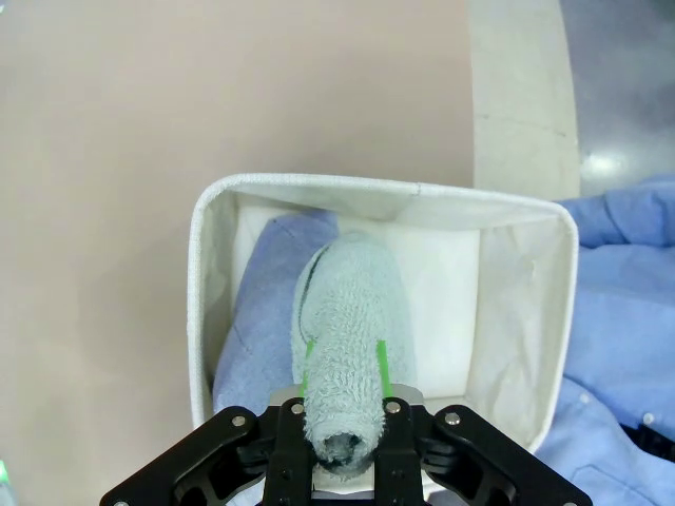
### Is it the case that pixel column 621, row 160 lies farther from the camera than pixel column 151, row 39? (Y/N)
Y

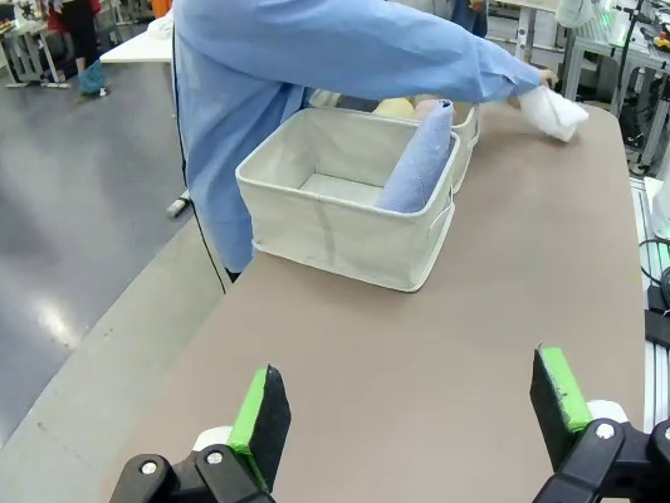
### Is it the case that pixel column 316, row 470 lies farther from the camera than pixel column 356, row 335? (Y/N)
N

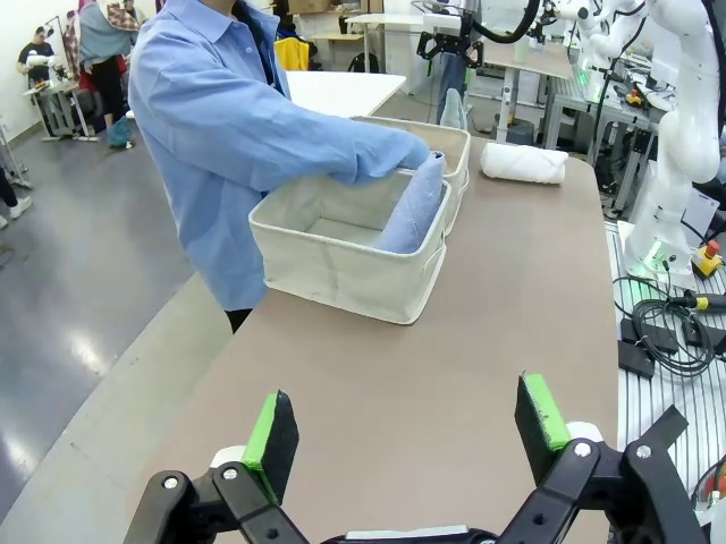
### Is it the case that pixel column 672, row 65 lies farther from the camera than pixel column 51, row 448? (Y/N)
Y

